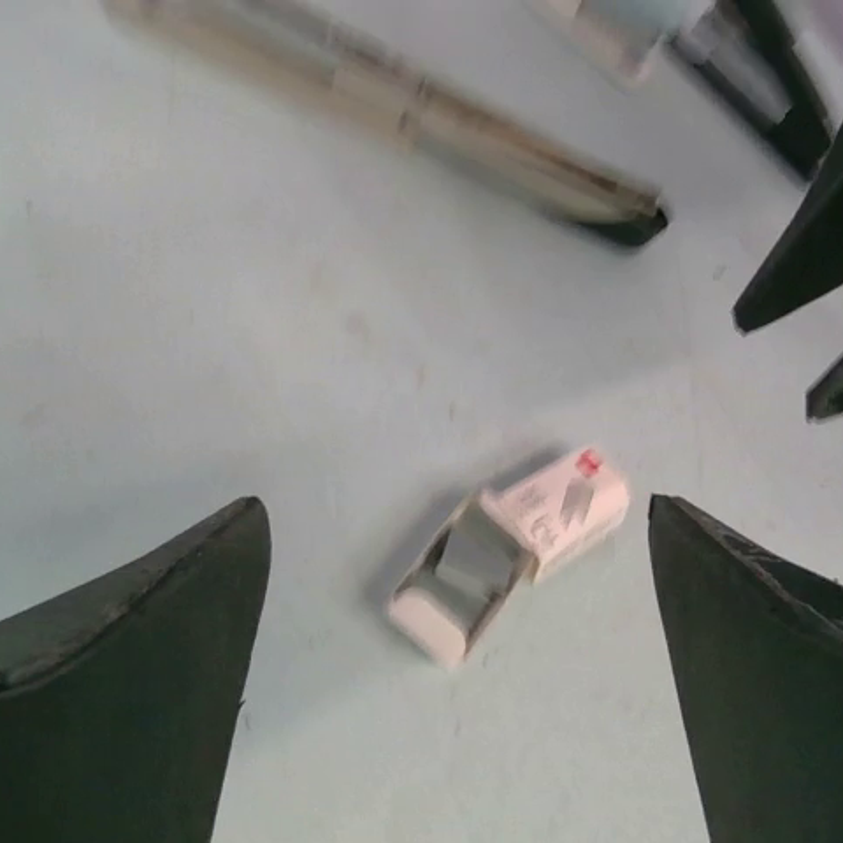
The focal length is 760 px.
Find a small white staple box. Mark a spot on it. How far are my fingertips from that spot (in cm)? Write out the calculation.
Where the fingertips would meet: pixel (458, 514), depth: about 14.9 cm
Small white staple box: pixel (515, 531), depth: about 27.6 cm
Ahead = object depth - fingertip depth = 27.6 - 14.9 = 12.7 cm
Right of the fingertips: about 2.0 cm
Down from the fingertips: about 2.1 cm
Distance = sqrt(ahead^2 + right^2 + down^2) = sqrt(12.7^2 + 2.0^2 + 2.1^2) = 13.0 cm
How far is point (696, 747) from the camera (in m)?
0.119
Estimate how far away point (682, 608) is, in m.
0.126
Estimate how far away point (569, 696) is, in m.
0.274
